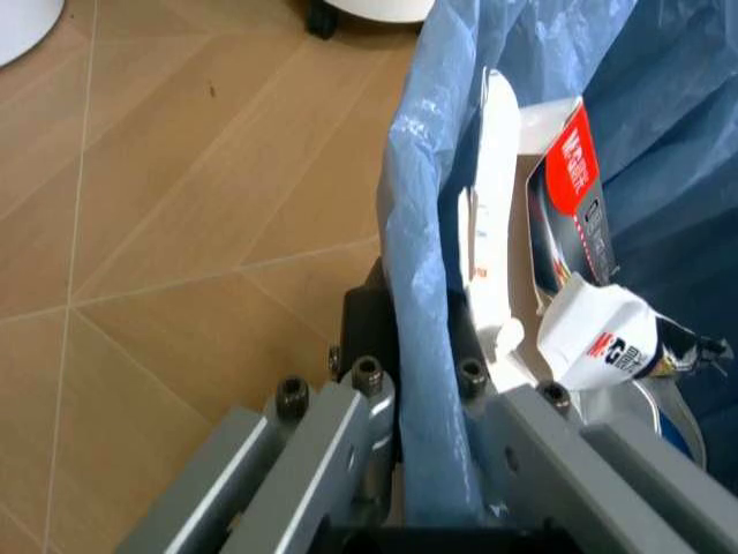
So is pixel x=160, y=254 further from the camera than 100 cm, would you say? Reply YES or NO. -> NO
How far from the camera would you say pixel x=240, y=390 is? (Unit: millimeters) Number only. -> 444
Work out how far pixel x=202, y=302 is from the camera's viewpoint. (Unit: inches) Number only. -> 19.0
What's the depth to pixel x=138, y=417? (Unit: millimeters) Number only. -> 418
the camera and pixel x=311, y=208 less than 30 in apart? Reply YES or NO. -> YES
